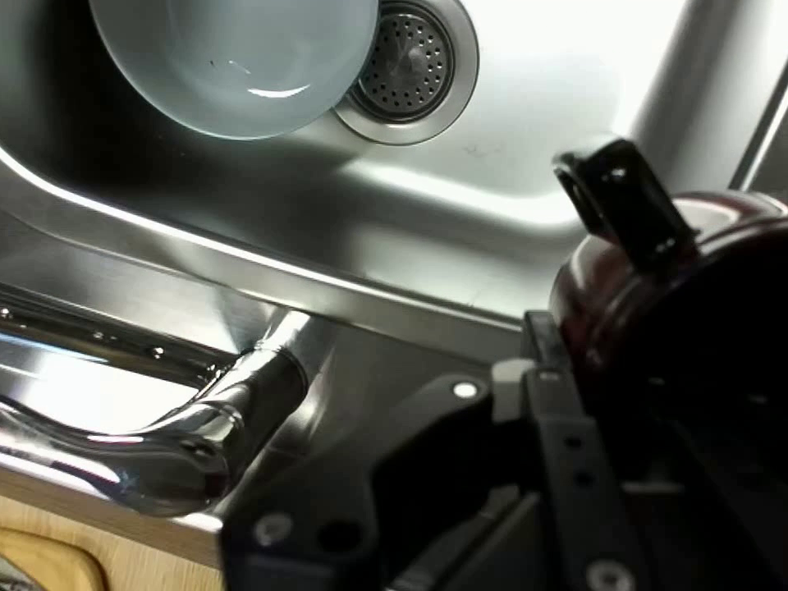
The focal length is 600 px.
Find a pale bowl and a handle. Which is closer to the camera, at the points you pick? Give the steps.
Pale bowl: at (245, 66), depth ≈ 43.0 cm
Handle: at (626, 201), depth ≈ 13.5 cm
Depths: 13.5 < 43.0
Closer: handle
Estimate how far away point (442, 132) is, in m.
0.45
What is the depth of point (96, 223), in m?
0.32
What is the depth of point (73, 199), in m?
0.32
